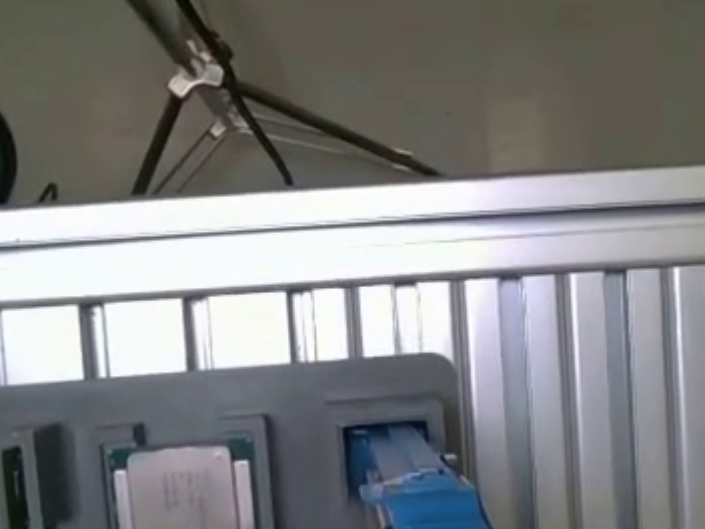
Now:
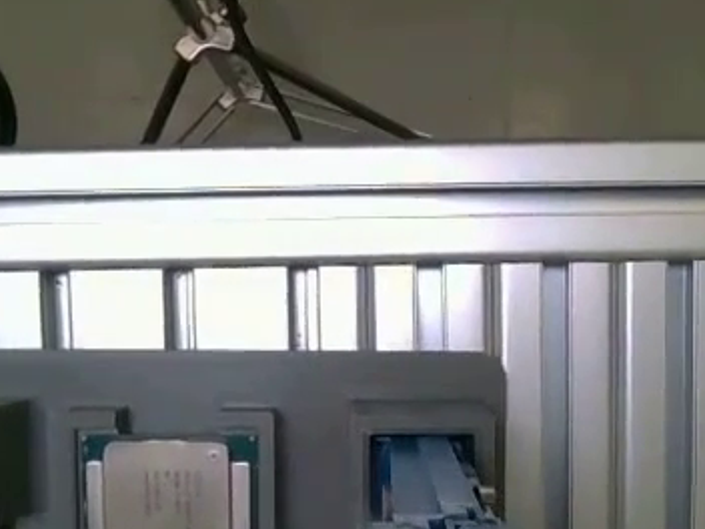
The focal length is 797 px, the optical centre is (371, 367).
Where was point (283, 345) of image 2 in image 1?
[281, 358]
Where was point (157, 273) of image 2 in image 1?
[176, 302]
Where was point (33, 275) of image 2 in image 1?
[72, 308]
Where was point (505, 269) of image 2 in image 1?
[469, 284]
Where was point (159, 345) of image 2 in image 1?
[174, 366]
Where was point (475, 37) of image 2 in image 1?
[451, 55]
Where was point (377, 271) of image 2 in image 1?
[361, 291]
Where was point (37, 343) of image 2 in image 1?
[75, 369]
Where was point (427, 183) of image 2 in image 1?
[396, 215]
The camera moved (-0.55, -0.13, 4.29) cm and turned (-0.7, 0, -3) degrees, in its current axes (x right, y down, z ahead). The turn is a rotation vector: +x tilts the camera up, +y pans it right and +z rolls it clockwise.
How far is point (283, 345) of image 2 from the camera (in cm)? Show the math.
In image 1: (281, 358)
Lens distortion: small
Corrected for the turn = (281, 358) rotated by (0.7, 0, 3) degrees = (282, 344)
Parallax in x = 282 - 283 = -1 px, too small to triangulate
Depth by eye ≈ 25.3 cm
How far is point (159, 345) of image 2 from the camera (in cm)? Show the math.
In image 1: (174, 366)
Lens distortion: small
Corrected for the turn = (174, 366) rotated by (0.7, 0, 3) degrees = (175, 346)
Parallax in x = 175 - 159 = 16 px
Pixels from centre = 175 - 371 = -196 px
Depth = (focal length × move right - pixels from centre × move ahead) / parallax = (797 × (-0.55) - (-196) × 4.29) / 16 = (-438.35 - (-840.84)) / 16 = 402.49 / 16 = 25.2 cm
